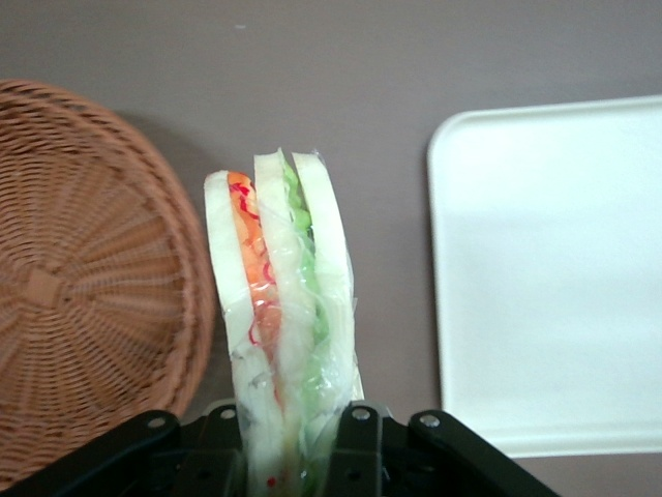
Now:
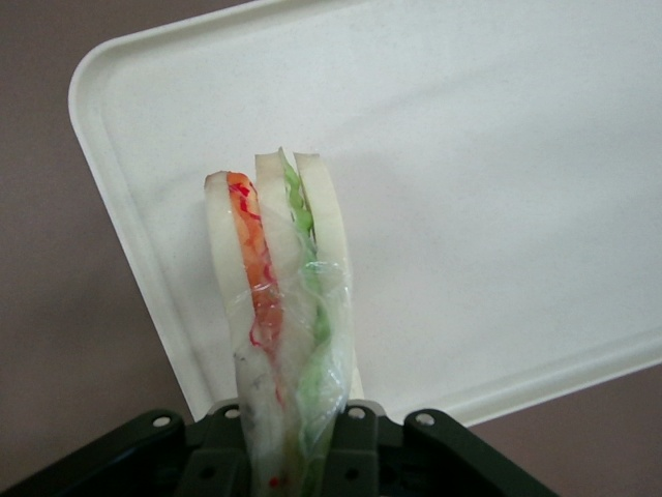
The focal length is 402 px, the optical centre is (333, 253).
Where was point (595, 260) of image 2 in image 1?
out of view
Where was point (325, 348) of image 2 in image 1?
moved
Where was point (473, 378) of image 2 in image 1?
out of view
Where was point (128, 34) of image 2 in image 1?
[473, 107]
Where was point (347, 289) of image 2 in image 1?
moved
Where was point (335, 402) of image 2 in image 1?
moved
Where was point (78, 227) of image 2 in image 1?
[400, 222]
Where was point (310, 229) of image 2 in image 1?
moved
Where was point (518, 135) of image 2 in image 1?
out of view
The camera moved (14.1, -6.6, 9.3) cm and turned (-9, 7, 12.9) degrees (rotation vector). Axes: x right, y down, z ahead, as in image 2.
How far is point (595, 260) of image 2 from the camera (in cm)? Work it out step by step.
Match in image 1: out of view, so can't triangulate
Depth ≈ 25.4 cm
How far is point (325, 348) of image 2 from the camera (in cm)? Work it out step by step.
Match in image 1: it moved, so can't triangulate
Depth ≈ 11.2 cm
